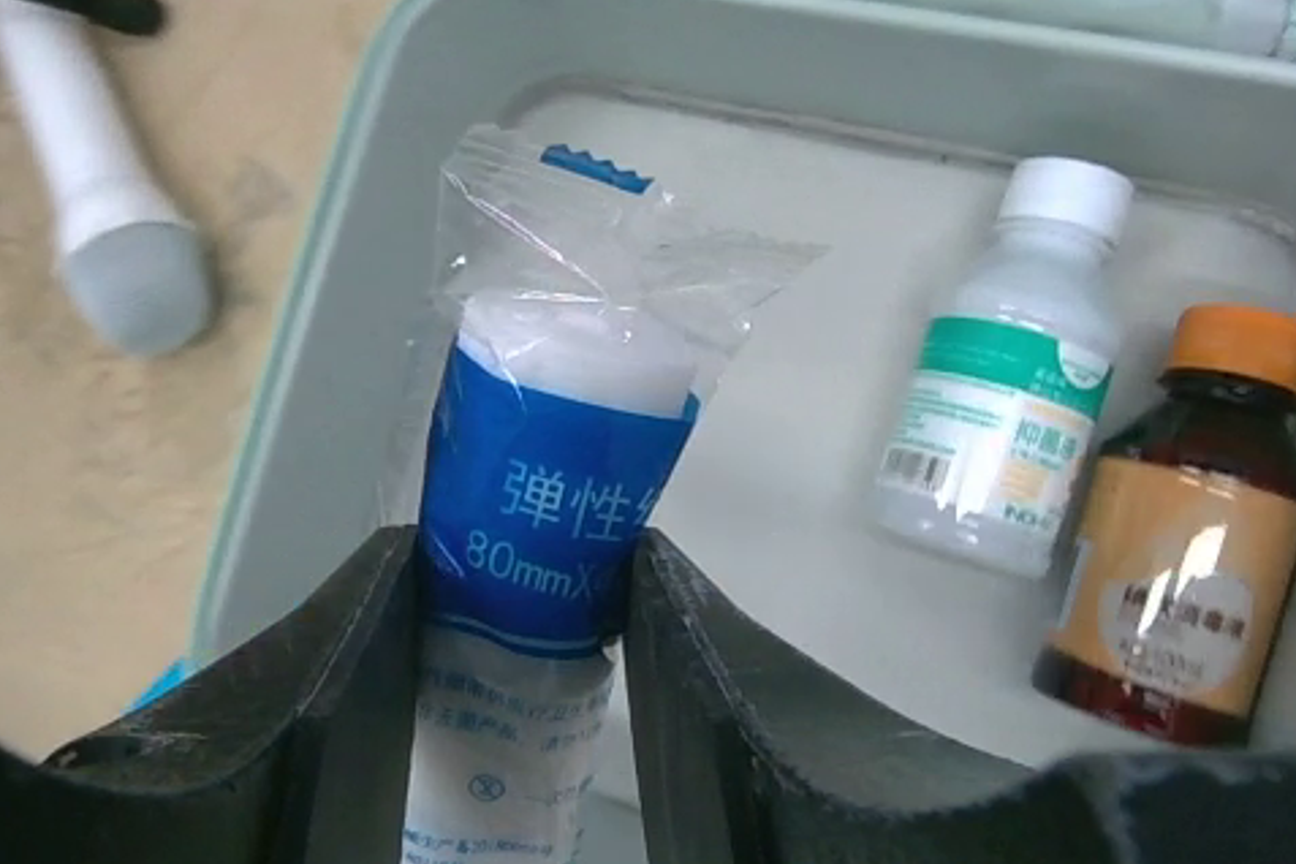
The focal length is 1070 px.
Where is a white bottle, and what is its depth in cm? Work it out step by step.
Position in the image: (990, 444)
Edge pixels: (952, 552), (1082, 160)
Apparent span = √((1082 − 952)² + (552 − 160)²) = 413 px
Actual span ≈ 9.9 cm
Depth = focal length × actual span ÷ apparent span = 1070 × 9.9 ÷ 413 = 25.6 cm
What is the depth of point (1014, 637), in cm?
28.0
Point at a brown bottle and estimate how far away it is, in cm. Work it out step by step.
Position in the image: (1202, 506)
Edge pixels: (1131, 727), (1260, 311)
Apparent span = √((1260 − 1131)² + (727 − 311)²) = 436 px
Actual span ≈ 9.8 cm
Depth = focal length × actual span ÷ apparent span = 1070 × 9.8 ÷ 436 = 24.1 cm
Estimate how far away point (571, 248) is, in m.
0.136
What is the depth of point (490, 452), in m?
0.124
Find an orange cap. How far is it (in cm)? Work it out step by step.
Position in the image: (1226, 338)
Edge pixels: (1238, 374), (1252, 308)
Apparent span = √((1252 − 1238)² + (374 − 308)²) = 67 px
Actual span ≈ 1.6 cm
Depth = focal length × actual span ÷ apparent span = 1070 × 1.6 ÷ 67 = 25.6 cm
